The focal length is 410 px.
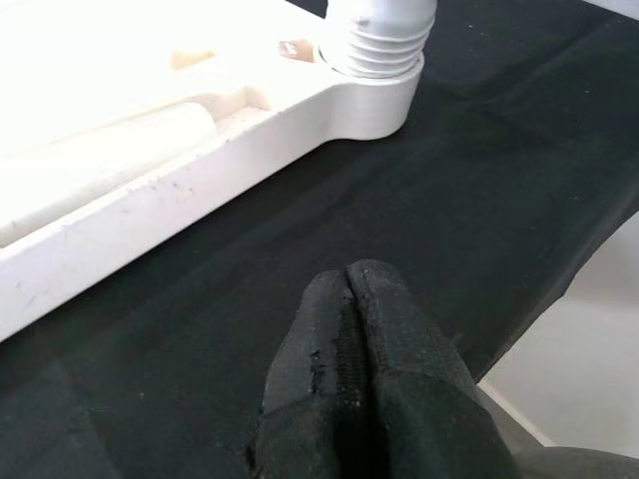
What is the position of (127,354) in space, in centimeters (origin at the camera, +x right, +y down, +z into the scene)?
(-8.8, 5.1, 18.1)

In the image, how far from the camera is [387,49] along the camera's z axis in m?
0.213

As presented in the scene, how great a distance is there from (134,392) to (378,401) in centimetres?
14.9

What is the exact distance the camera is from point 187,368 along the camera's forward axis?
17.9 cm

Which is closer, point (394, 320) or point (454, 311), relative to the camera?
point (394, 320)

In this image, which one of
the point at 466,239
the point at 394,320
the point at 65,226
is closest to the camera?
the point at 394,320

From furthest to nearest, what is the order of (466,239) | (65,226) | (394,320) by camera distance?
(466,239), (65,226), (394,320)

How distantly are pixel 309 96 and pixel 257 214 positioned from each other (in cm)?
7.1

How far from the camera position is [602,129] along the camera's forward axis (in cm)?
28.4

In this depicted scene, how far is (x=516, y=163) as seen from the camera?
26.1cm

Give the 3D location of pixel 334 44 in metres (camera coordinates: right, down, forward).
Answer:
(0.006, -0.108, 0.222)

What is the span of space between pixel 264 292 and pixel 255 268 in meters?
0.015

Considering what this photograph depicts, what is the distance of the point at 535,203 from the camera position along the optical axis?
244 mm

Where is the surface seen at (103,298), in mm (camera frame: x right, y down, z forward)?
(-107, 28, 195)

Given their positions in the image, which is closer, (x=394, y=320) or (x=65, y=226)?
(x=394, y=320)

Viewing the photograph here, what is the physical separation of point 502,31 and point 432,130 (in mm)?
164

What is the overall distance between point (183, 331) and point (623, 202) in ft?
0.885

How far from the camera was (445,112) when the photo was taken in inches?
11.41

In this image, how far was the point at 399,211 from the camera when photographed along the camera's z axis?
234 mm

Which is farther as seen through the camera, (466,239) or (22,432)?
(466,239)

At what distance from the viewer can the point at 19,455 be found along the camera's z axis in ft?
0.515

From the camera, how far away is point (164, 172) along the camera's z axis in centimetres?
18.0
